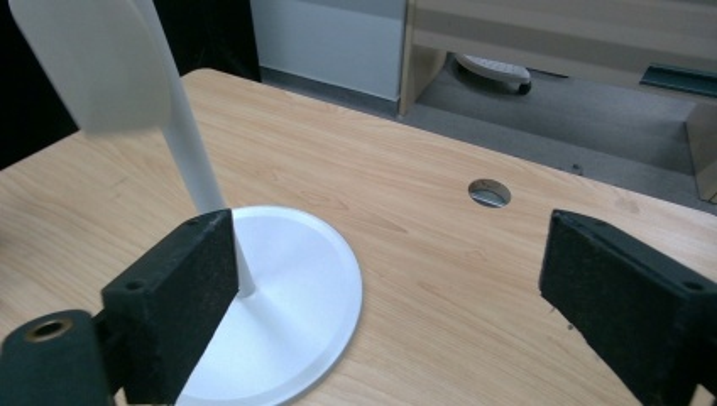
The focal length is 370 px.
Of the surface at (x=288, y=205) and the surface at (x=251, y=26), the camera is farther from the surface at (x=251, y=26).
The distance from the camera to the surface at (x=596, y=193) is 436 millimetres.
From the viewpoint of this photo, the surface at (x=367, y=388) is 283 millimetres away.
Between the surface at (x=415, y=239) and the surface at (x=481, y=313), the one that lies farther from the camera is the surface at (x=415, y=239).
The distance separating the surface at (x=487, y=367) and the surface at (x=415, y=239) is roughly 139 millimetres.
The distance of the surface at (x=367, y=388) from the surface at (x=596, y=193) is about 352 millimetres.
